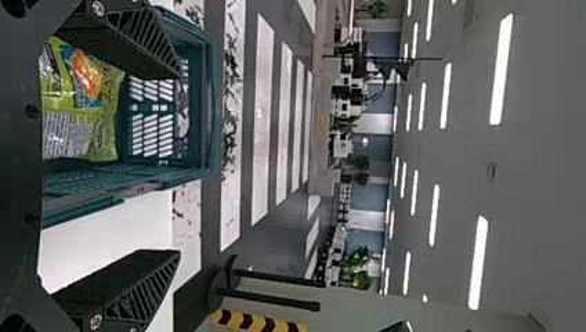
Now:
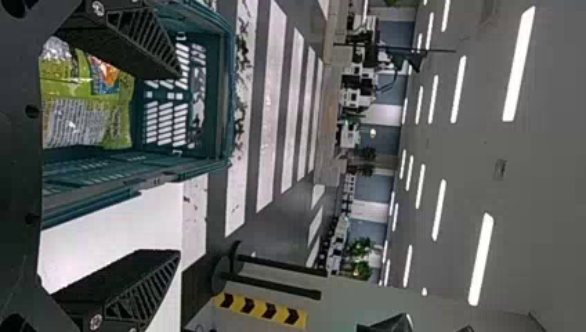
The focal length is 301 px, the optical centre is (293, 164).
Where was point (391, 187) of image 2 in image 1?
[387, 195]
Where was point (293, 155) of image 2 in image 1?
[287, 166]
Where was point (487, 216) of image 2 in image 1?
[481, 219]
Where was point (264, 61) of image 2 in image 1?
[254, 76]
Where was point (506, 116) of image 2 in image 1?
[493, 120]
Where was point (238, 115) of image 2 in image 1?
[229, 129]
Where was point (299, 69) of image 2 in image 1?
[289, 82]
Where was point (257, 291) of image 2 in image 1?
[255, 305]
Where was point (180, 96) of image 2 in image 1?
[165, 107]
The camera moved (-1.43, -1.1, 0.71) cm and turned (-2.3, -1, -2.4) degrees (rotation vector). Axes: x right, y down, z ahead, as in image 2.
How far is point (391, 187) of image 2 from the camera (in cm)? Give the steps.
Same point in image 1: (387, 195)
Lens distortion: small
With the camera's turn undone = (387, 195) rotated by (2.3, 1, 2.4) degrees = (391, 187)
Parallax in x = 391 - 391 = 0 px, too small to triangulate
Depth by eye ≈ 1382.0 cm
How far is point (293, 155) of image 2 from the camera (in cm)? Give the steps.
Same point in image 1: (287, 166)
Lens distortion: small
With the camera's turn undone = (287, 166) rotated by (2.3, 1, 2.4) degrees = (292, 154)
Parallax in x = 292 - 293 = -1 px, too small to triangulate
Depth by eye ≈ 464.9 cm
